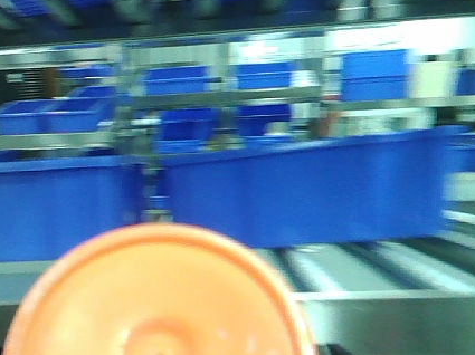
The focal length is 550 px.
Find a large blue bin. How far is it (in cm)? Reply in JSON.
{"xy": [30, 209], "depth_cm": 82.2}
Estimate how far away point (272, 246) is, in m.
0.877
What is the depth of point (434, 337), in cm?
55.4
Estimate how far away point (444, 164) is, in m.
0.854
